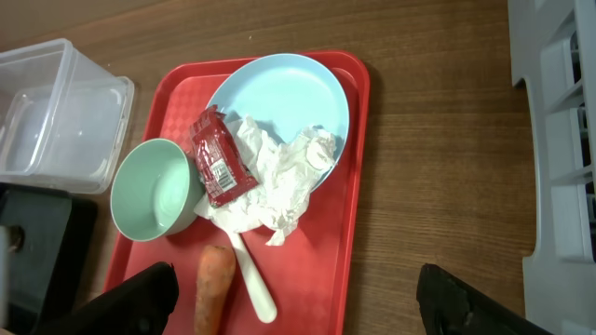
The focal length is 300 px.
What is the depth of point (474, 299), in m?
0.07
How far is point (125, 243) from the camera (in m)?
0.39
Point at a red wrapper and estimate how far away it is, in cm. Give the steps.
Position in the image: (228, 180)
Edges: (197, 165), (236, 146)
Apparent size = √((236 - 197)² + (165 - 146)²) = 43 px
True size ≈ 4.9 cm
Distance = focal length · true size / apparent size = 300 · 4.9 / 43 = 34.2 cm
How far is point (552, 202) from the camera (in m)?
0.20
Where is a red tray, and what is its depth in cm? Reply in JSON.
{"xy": [303, 266], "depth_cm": 30.4}
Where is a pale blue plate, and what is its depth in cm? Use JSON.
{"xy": [282, 89], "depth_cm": 36.2}
